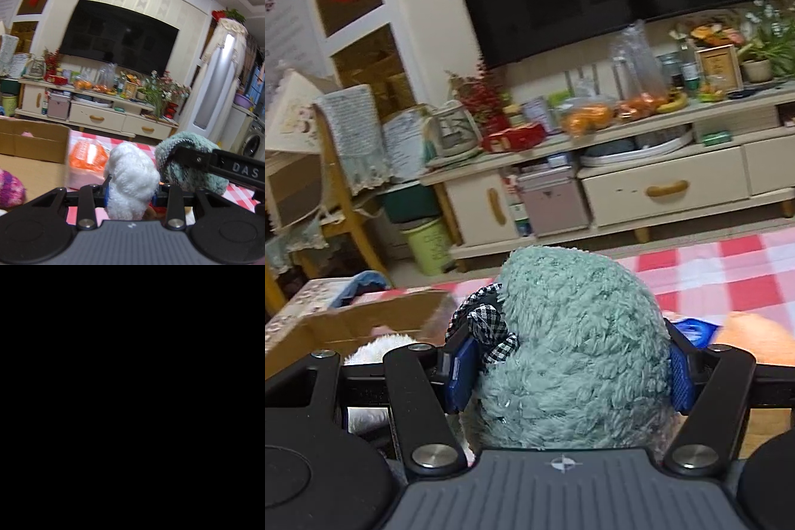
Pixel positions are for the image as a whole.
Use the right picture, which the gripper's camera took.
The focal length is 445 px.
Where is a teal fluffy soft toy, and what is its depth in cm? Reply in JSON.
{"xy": [575, 356], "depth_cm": 9.4}
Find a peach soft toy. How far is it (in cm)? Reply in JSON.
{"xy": [766, 337], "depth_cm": 23.2}
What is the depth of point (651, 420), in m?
0.09
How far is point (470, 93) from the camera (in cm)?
157.1
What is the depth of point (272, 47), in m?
1.75
